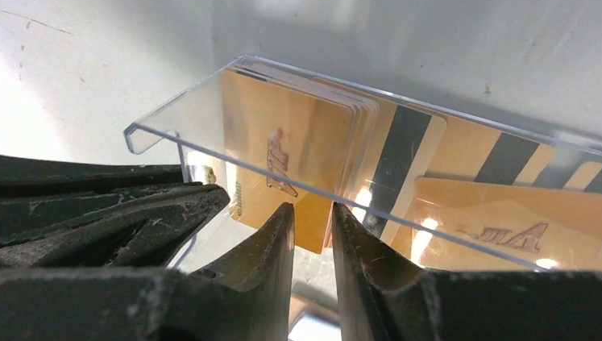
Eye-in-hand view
From this vantage point, how far off is the spot at (521, 139)?
Answer:
0.121 meters
I need the depth offset of the spot at (446, 41) relative to the spot at (261, 251), please.
Answer:
0.020 meters
Can you tell me whether the spot at (555, 90) or the spot at (123, 82) is closer to the camera?
Answer:
the spot at (555, 90)
Let me know the depth of the spot at (584, 105).
Answer:
0.108 meters
the depth at the spot at (444, 126)?
Answer:
0.126 meters
Estimate the true distance between the spot at (555, 90) and the spot at (584, 105).
Answer:
0.010 meters
Judging from the image, how far is the spot at (123, 82) from the spot at (446, 41)?
Answer:
0.157 meters
